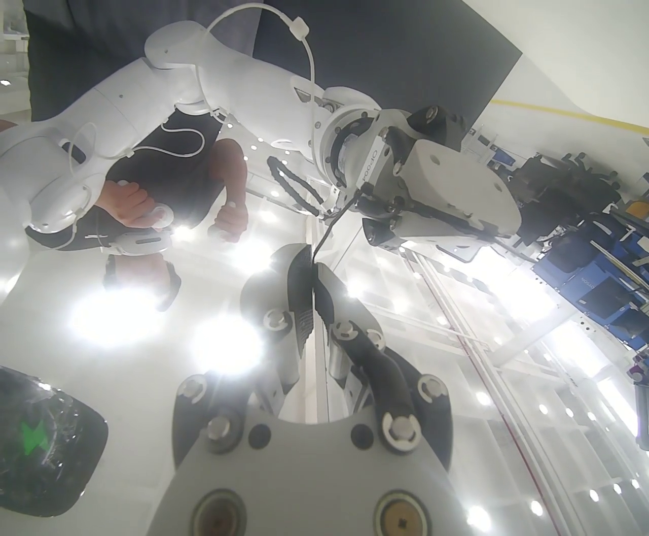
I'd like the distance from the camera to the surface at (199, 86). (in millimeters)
~338 mm.
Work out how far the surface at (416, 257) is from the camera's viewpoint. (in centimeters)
~629.6 cm.
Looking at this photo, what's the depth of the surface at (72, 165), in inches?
~11.4 in.
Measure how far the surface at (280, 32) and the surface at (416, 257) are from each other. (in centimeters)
~638.3 cm.
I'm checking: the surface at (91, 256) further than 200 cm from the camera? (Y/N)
Y.
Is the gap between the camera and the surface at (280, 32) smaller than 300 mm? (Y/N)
N.
